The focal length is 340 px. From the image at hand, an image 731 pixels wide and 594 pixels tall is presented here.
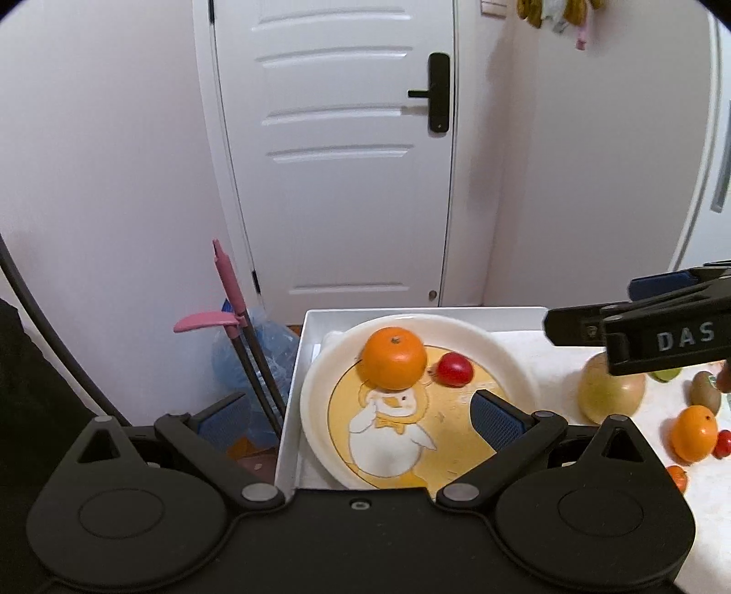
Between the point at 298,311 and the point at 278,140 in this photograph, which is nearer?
the point at 278,140

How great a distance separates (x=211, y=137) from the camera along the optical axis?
0.97m

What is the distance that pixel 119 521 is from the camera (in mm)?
42

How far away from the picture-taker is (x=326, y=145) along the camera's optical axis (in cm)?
103.0

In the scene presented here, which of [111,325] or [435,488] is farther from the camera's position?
[111,325]

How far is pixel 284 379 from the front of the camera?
2.752ft

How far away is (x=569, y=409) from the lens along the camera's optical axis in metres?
0.28

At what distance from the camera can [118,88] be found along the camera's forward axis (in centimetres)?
47.8

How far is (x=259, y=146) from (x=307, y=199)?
0.26m

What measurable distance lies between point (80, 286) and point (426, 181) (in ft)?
3.49

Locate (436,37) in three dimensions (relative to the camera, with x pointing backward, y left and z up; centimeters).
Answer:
(-77.7, -23.4, 86.9)

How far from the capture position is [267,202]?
3.786ft

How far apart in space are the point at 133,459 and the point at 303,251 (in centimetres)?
127.3

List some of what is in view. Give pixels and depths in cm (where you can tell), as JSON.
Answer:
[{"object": "white tray", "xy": [302, 347], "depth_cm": 31.0}, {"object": "kiwi", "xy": [706, 393]}, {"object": "small red fruit", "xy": [453, 369], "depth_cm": 29.9}, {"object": "yellow pear", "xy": [612, 389], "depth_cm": 23.4}]

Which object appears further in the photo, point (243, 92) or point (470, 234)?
point (470, 234)

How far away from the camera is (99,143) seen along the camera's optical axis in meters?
0.48

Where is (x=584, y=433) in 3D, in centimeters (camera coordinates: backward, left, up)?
(-8.1, -6.6, -3.5)

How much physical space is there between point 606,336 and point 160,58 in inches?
42.15
